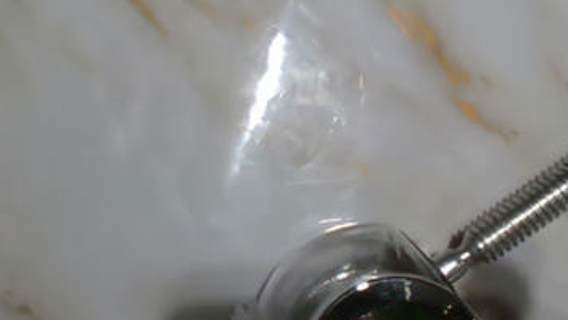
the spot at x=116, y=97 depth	28.0 centimetres.
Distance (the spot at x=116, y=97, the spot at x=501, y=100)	14.9 centimetres.
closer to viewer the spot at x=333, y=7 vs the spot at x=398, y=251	The spot at x=398, y=251.
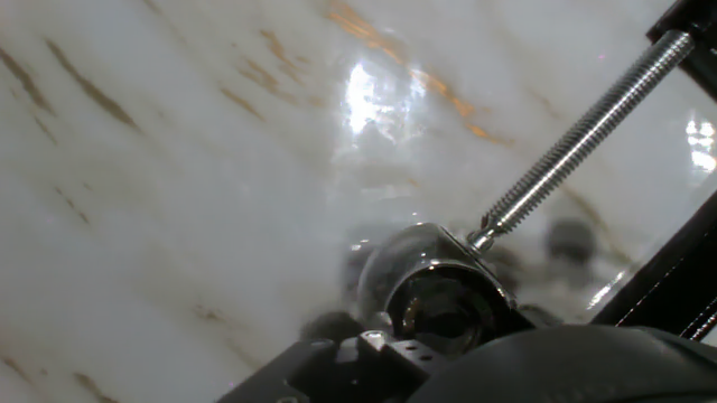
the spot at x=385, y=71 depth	28.5 centimetres.
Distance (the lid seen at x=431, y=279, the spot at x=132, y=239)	18.6 centimetres.
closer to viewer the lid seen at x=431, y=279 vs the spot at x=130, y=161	The lid seen at x=431, y=279.
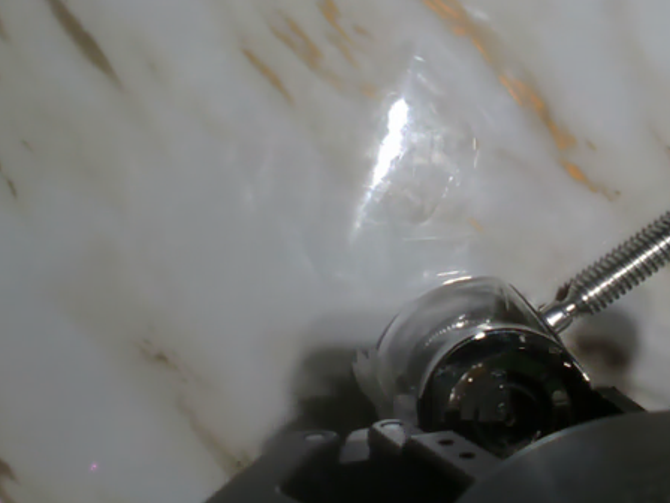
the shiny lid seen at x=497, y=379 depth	18.7 centimetres.
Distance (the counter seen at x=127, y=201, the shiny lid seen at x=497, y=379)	17.3 centimetres.
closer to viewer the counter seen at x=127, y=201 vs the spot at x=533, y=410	The spot at x=533, y=410.
